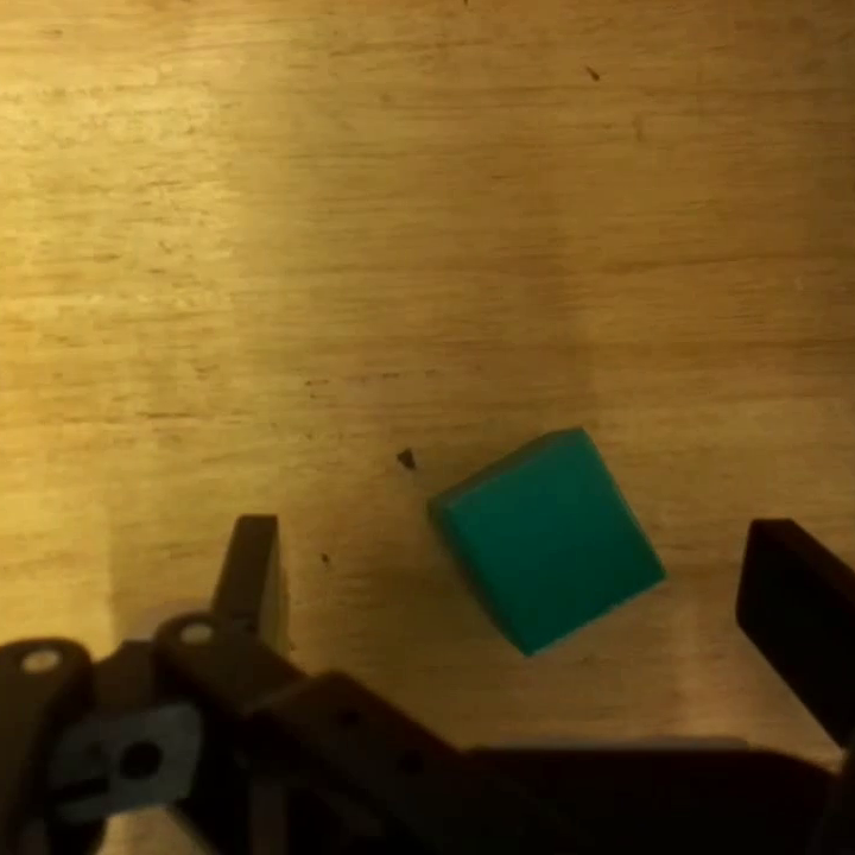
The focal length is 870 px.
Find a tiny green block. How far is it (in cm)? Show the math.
Position in the image: (534, 520)
Endpoints: (501, 460), (592, 619)
Apparent span = sqrt((592 - 501)**2 + (619 - 460)**2) = 183 px
Real span ~ 3.5 cm
Depth = focal length * real span / apparent span = 870 * 3.5 / 183 = 16.6 cm
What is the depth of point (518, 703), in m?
0.19
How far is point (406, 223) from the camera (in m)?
0.19
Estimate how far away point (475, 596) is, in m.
0.19
